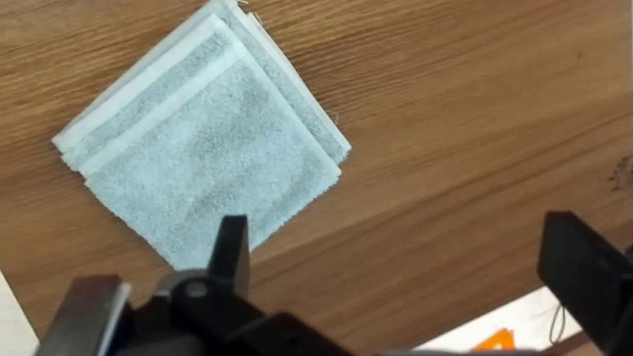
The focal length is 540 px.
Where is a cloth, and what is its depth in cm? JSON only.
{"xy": [212, 135], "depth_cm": 43.6}
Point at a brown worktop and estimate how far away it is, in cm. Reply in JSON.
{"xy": [462, 92], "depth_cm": 49.8}
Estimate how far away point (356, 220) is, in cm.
50.6
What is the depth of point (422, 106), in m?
0.49
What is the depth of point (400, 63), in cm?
47.0
